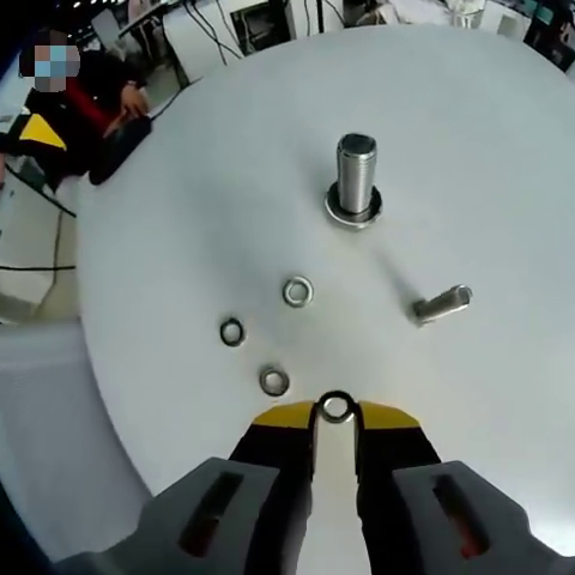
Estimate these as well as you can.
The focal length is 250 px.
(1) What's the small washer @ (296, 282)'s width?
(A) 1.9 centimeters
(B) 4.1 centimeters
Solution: (A)
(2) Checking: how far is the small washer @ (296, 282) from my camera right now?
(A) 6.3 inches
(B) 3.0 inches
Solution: (A)
